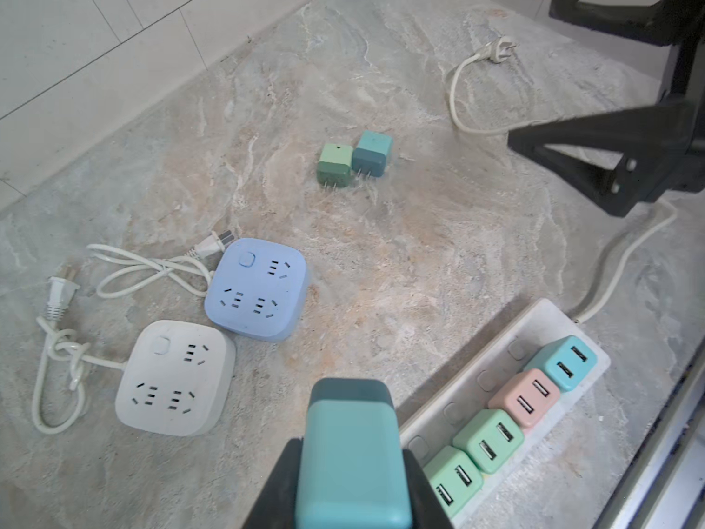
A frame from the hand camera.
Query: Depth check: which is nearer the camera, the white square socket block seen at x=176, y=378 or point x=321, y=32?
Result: The white square socket block seen at x=176, y=378, it seems.
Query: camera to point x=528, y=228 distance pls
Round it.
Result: Approximately 38 cm.
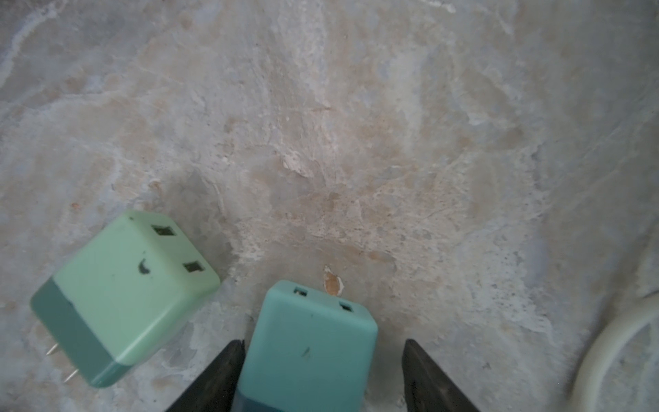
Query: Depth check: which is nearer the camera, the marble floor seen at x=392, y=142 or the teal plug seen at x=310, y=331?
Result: The teal plug, it seems.
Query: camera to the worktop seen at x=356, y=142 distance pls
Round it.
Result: Approximately 10 cm.
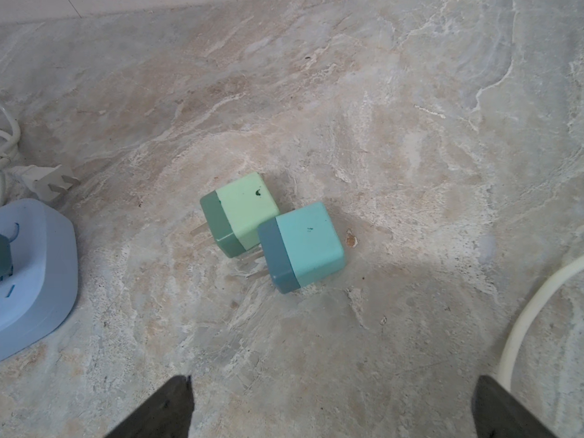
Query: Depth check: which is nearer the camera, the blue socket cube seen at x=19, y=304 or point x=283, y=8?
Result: The blue socket cube seen at x=19, y=304, it seems.
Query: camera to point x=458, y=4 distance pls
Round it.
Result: Approximately 30 cm.
